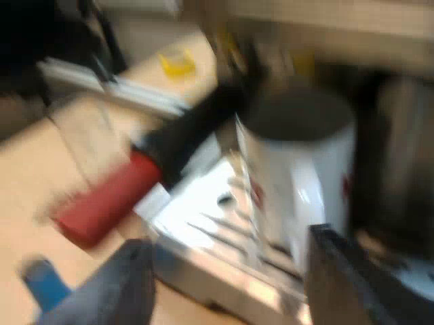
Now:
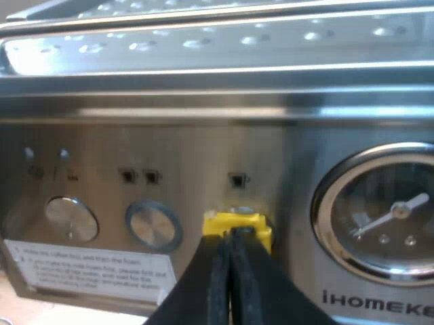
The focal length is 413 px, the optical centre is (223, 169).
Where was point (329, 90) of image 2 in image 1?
out of view
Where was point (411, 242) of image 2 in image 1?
out of view
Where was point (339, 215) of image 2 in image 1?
out of view
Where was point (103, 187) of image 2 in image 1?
out of view
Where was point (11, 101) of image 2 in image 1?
out of view
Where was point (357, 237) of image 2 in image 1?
out of view
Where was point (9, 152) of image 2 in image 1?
out of view
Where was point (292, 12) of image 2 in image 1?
out of view
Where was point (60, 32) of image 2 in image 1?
out of view
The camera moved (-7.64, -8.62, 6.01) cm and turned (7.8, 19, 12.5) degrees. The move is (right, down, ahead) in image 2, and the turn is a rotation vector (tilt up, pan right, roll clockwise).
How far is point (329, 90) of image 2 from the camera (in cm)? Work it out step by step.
Match in image 1: out of view, so can't triangulate
Depth by eye ≈ 10.6 cm
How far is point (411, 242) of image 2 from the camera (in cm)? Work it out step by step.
Match in image 1: out of view, so can't triangulate
Depth by eye ≈ 12.0 cm
